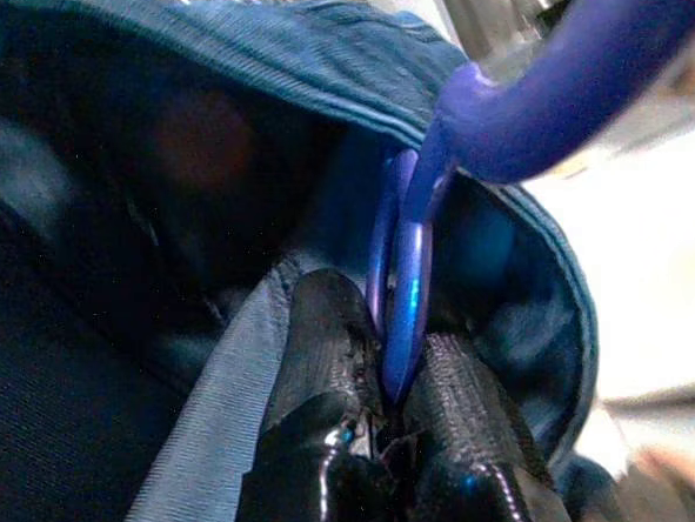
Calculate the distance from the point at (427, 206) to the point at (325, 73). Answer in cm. 4.0 centimeters
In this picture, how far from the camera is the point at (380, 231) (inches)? 3.2 inches
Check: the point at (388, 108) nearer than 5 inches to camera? Yes
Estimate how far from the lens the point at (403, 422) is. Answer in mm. 64 millimeters
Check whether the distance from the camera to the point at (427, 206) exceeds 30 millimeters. Yes
